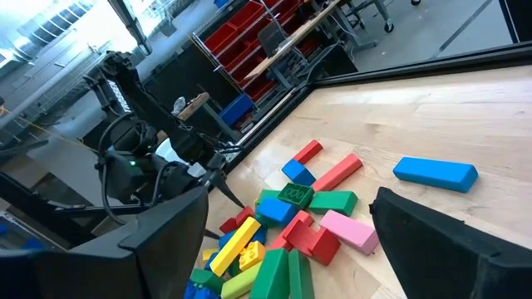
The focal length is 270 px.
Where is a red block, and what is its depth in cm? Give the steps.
Pixel: (350, 164)
Opposite edges: (315, 191), (357, 158)
Apparent size = sqrt((357 - 315)**2 + (191 - 158)**2) = 53 px
Physical size ~ 7.5 cm
Distance = focal length * physical size / apparent size = 270 * 7.5 / 53 = 38.2 cm
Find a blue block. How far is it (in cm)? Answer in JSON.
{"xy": [451, 175], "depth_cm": 24.9}
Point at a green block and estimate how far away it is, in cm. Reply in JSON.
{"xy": [337, 200], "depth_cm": 33.2}
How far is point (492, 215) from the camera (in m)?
0.214
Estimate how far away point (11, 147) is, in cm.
419.5
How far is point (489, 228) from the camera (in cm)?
20.9
